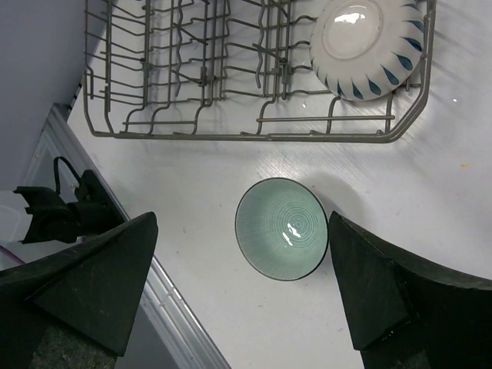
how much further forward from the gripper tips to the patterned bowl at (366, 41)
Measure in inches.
7.5 inches
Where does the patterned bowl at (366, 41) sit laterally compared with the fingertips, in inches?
4.2 inches right
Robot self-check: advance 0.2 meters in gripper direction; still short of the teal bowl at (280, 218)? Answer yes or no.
No
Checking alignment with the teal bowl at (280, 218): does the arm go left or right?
Right
